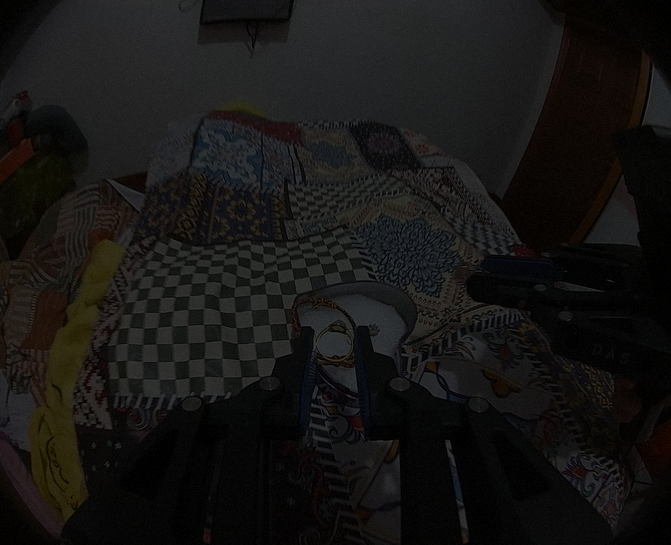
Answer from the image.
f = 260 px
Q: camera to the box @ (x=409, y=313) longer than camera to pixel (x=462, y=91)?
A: no
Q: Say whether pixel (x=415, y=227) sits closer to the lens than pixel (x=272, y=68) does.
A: yes
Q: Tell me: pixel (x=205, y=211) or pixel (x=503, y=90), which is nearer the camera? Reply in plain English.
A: Pixel (x=205, y=211) is the nearer one.
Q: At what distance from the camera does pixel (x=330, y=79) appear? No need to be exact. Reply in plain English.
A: 103 centimetres.
